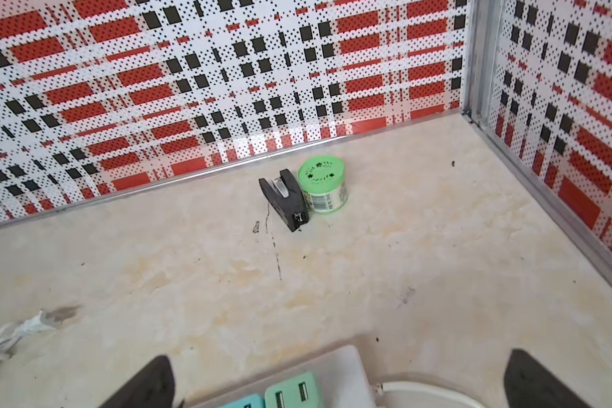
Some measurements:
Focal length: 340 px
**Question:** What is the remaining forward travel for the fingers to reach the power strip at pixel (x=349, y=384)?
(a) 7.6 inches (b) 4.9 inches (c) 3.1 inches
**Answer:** b

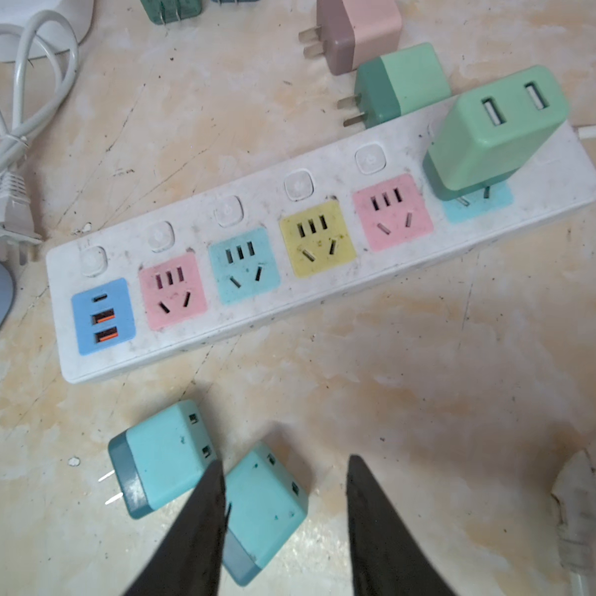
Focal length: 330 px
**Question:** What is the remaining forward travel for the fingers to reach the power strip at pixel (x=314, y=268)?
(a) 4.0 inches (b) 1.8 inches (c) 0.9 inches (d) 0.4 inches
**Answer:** a

